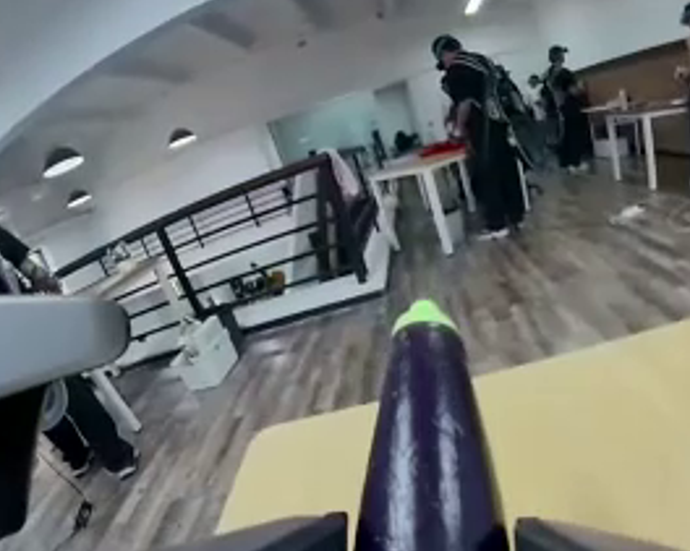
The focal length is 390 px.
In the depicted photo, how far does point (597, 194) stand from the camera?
3.313 meters

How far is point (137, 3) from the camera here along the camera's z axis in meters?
2.330

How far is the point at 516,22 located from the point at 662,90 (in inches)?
90.08

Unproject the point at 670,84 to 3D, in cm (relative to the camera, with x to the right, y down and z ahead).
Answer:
(362.5, -239.1, 343.6)

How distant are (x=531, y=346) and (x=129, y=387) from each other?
2905 mm

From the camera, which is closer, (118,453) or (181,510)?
(181,510)

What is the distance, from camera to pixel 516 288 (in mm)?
2097

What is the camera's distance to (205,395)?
2.315 meters

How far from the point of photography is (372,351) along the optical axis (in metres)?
2.037

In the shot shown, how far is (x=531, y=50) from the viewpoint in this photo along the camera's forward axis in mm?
4937

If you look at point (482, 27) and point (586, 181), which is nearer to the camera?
point (586, 181)

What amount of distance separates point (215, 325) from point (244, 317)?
57.8 centimetres

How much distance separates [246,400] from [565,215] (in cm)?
283.3

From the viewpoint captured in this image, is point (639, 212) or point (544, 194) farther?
point (544, 194)

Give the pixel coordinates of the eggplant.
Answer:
[432,502]

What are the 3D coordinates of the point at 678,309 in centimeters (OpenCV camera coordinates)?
(146.3, 11.9, 135.3)

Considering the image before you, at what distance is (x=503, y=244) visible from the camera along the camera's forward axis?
111.58 inches

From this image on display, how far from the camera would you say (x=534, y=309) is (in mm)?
1809
